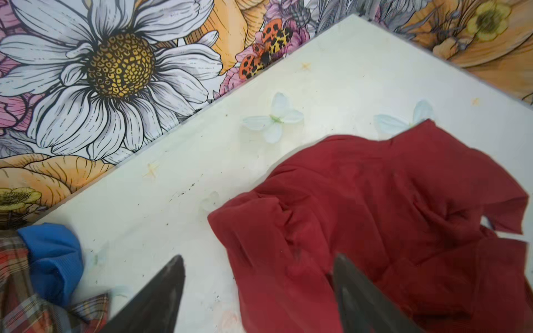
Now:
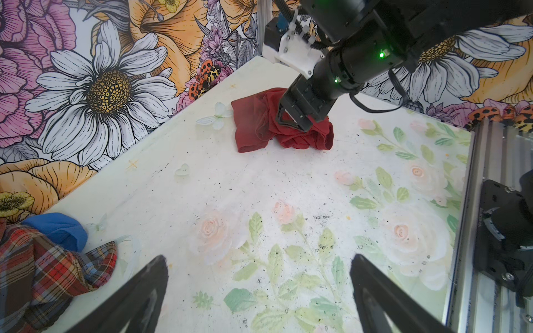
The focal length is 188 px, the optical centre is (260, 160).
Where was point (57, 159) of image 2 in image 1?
[60, 153]
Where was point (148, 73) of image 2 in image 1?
[181, 39]
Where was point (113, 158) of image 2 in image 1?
[134, 151]
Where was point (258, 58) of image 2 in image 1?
[353, 19]
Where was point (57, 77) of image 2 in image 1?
[33, 43]
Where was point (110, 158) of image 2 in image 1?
[130, 151]
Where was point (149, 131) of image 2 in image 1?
[180, 120]
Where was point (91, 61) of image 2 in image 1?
[86, 16]
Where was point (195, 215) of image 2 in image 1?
[215, 293]
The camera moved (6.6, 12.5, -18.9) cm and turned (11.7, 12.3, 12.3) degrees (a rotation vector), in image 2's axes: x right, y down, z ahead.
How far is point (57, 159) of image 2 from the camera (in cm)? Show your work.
Match in image 1: (60, 153)
Lens distortion: small
With the camera's turn undone = (60, 153) rotated by (-11.7, -12.3, -12.3) degrees = (-58, 262)
Shift in x = -58 - 57 = -115 px
Pixels from centre = -58 - 260 = -318 px
Depth = (focal length * move right - pixels from centre * move ahead) / shift = (188 * 6.6 - (-318) * (-18.9)) / (-115) = (1240.8 - 6010.2) / (-115) = -4769.4 / (-115) = 41.5 cm
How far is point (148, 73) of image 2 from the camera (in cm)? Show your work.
Match in image 1: (181, 39)
Lens distortion: small, but non-square pixels can throw off triangulation
Depth by eye: about 48.4 cm
